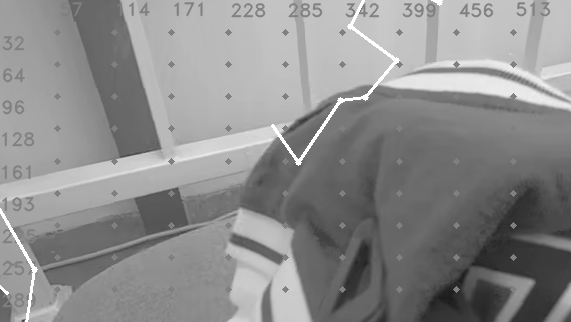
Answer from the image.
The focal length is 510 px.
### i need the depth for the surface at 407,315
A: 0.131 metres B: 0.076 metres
B: 0.076 metres

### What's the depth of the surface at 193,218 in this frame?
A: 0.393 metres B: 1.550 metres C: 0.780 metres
C: 0.780 metres

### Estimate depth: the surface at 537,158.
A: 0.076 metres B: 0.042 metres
A: 0.076 metres

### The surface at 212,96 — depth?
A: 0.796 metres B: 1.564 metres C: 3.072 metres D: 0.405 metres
A: 0.796 metres

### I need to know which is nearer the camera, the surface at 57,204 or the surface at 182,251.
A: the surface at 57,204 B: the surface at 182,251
B: the surface at 182,251

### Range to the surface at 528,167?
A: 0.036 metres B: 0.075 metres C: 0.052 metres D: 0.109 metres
B: 0.075 metres

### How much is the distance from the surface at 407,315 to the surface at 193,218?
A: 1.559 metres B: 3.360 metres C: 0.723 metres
C: 0.723 metres

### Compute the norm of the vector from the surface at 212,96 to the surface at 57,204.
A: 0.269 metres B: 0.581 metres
A: 0.269 metres

